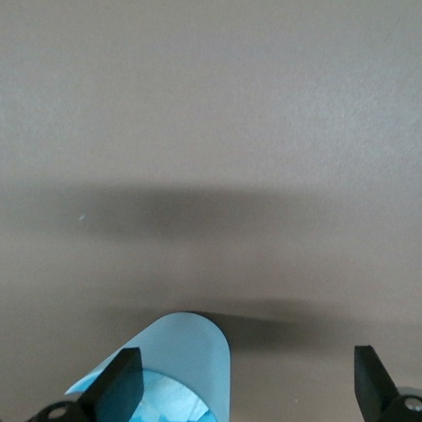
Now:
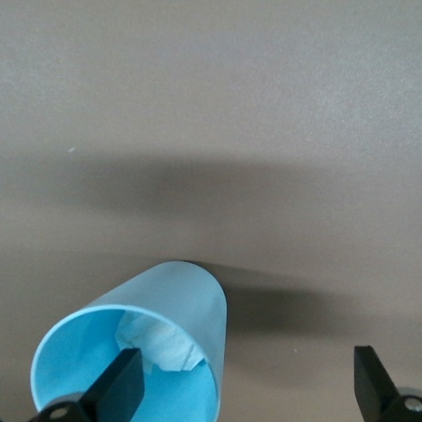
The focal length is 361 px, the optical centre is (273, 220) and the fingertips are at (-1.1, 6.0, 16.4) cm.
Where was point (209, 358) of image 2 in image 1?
[215, 408]
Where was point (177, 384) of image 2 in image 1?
out of view
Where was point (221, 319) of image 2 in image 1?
[226, 365]
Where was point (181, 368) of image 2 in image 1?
[188, 419]
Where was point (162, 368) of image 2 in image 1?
[169, 419]
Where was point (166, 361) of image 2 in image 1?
[173, 412]
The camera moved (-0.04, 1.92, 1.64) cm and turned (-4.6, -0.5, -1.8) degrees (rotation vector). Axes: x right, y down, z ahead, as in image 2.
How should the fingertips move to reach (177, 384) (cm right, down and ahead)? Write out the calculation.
Same point in image 1: out of view, so can't triangulate
Depth by eye ≈ 19.0 cm
Right of the camera = (x − centre x) × depth ÷ focal length = (177 − 273) × 19.0 ÷ 361 = -5.1 cm
Down from the camera = (y − centre y) × depth ÷ focal length = (384 − 220) × 19.0 ÷ 361 = 8.6 cm
Offset = (right, down, depth) − fingertips = (-5.1, 8.6, 19.0) − (-1.1, 6.0, 16.4) = (-4.0, 2.6, 2.6) cm
If I closed now, would that point be between the fingertips? no
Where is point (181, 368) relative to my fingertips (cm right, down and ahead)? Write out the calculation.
Same point in image 1: (188, 419)
Lens distortion: too large to triangulate
Depth by eye ≈ 20.2 cm
Right of the camera = (x − centre x) × depth ÷ focal length = (181 − 273) × 20.2 ÷ 361 = -5.1 cm
Down from the camera = (y − centre y) × depth ÷ focal length = (368 − 220) × 20.2 ÷ 361 = 8.3 cm
Offset = (right, down, depth) − fingertips = (-5.1, 8.3, 20.2) − (-1.1, 6.0, 16.4) = (-4.0, 2.3, 3.8) cm
If I closed now, would that point be between the fingertips? no
